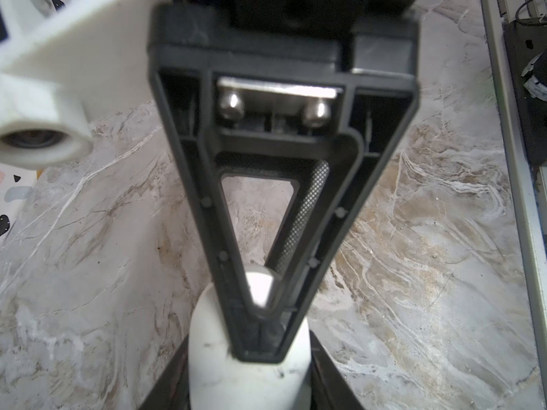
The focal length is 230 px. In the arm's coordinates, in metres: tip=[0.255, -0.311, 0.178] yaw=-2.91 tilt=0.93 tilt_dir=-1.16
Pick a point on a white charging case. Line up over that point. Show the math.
White charging case: at (216, 376)
Spot straight below the gripper: (246, 349)
Gap right in the picture ≈ -0.003 m
Gap up in the picture ≈ -0.005 m
Picture right, in the arm's axes = (cos(yaw), sin(yaw)) = (cos(-2.91), sin(-2.91)) = (-0.973, -0.230)
Picture up, in the arm's axes = (-sin(yaw), cos(yaw)) = (0.230, -0.973)
Move = gap right × picture right + gap up × picture up = -0.003 × (-0.973, -0.230) + (-0.005) × (0.230, -0.973) = (0.002, 0.006) m
Goal = tip + move = (0.255, -0.311) + (0.002, 0.006) = (0.257, -0.305) m
Length of the move = √(0.002² + 0.006²) = 0.006 m
Already lined up (within 0.02 m)? 0.006 < 0.02, so yes
